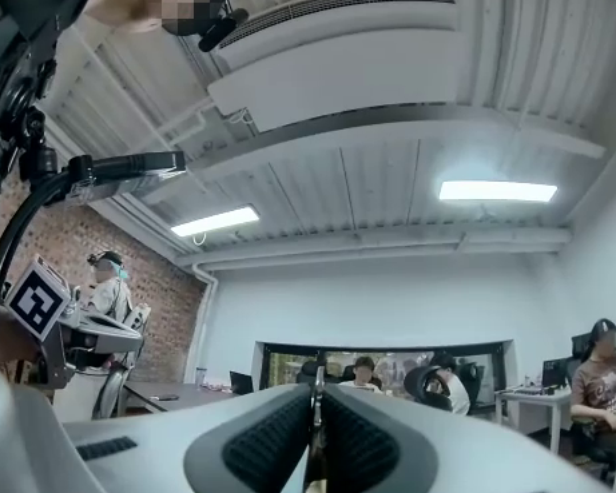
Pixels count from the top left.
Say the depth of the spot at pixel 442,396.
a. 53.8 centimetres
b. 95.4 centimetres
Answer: a
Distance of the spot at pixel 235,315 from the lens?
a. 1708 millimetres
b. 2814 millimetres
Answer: b
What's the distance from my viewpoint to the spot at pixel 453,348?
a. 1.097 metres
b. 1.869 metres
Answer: b
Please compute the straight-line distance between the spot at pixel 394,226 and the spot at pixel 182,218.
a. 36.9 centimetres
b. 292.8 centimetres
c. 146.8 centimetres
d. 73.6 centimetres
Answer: b
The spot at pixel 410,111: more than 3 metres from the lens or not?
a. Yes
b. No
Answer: b
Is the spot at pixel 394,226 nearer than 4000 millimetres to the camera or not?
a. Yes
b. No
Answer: a
